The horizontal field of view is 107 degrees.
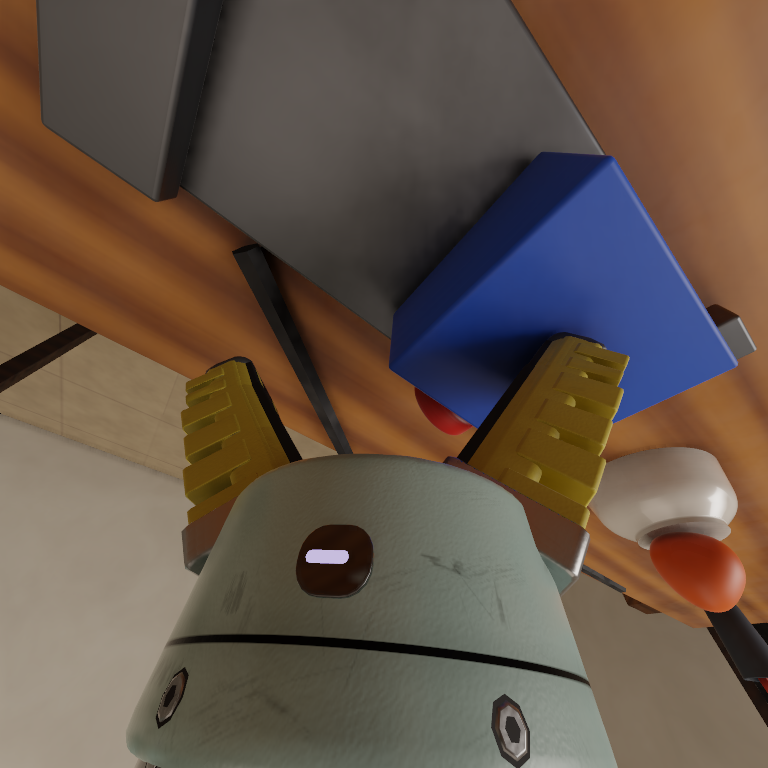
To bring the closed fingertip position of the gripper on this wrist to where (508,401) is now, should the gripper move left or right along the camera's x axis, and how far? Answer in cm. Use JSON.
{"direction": "right", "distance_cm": 3.2}

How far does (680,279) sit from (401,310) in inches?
3.99

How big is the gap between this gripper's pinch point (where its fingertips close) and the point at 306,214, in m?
0.084

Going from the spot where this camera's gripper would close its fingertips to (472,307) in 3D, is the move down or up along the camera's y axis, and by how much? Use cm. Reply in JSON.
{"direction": "up", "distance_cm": 2.3}

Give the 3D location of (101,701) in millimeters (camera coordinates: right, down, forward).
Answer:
(-1262, 1418, 1251)

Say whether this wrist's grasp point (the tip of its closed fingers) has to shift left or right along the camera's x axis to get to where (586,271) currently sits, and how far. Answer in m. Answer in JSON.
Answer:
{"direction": "right", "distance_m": 0.060}

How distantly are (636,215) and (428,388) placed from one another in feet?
0.273

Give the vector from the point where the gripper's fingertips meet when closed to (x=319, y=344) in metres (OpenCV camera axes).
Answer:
(-0.048, -0.024, 0.074)

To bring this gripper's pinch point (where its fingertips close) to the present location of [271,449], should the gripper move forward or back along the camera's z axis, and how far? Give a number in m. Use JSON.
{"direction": "back", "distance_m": 0.044}

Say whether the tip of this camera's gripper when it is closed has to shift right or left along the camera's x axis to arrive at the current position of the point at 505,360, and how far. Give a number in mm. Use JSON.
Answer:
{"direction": "right", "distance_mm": 45}

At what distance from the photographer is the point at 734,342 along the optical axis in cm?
13.9

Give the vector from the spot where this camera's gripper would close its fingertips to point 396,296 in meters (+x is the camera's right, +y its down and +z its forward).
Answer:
(0.003, -0.044, 0.032)

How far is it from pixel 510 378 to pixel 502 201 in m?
0.070

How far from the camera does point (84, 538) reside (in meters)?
1.492

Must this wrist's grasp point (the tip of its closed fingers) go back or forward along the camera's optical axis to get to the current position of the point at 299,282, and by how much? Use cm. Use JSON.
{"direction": "forward", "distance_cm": 4.7}

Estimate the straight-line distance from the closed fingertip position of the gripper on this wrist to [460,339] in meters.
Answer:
0.031

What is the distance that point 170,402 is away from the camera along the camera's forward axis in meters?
1.405

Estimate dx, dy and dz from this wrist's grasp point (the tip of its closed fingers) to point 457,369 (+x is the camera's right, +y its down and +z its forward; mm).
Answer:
(27, -3, -3)

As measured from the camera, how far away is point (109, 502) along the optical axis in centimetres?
163.0

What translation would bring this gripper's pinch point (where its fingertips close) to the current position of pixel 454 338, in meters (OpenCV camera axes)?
(0.023, -0.014, -0.012)
